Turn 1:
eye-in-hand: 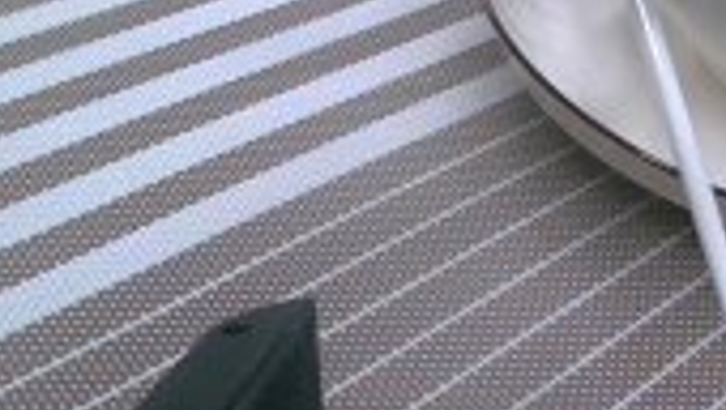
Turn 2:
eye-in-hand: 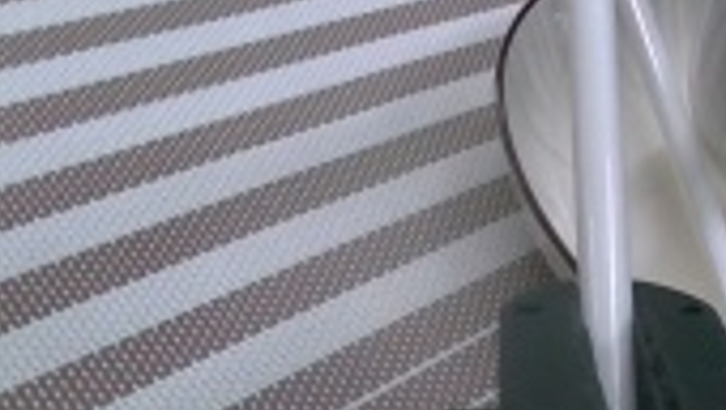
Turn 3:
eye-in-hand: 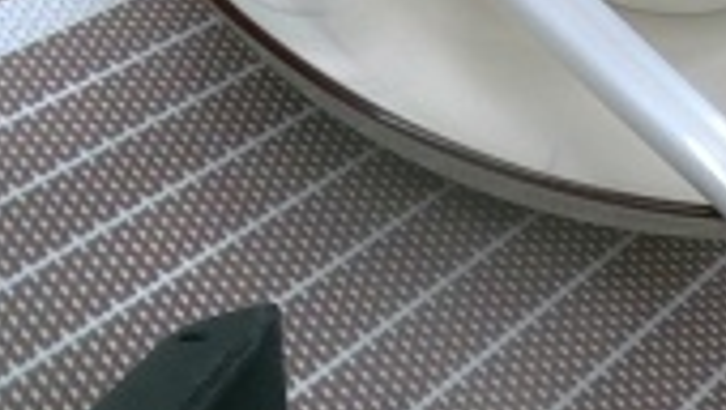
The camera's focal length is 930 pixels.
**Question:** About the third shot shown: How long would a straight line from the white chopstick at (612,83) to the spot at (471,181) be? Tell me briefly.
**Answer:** About 0.029 m, straight-line.

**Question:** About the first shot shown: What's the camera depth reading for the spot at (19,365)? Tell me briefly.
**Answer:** Approximately 0.194 m.

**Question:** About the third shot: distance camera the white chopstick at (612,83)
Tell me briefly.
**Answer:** Roughly 0.097 m.

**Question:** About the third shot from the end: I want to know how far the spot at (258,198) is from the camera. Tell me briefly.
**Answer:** It's 0.227 m away.

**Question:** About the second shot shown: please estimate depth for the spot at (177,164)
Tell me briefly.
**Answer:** Looks like 0.214 m.

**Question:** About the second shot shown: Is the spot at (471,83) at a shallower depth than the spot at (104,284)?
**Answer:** No.

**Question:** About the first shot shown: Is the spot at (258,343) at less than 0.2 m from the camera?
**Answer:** Yes.

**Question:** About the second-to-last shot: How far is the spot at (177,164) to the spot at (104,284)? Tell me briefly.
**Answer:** Roughly 0.037 m.

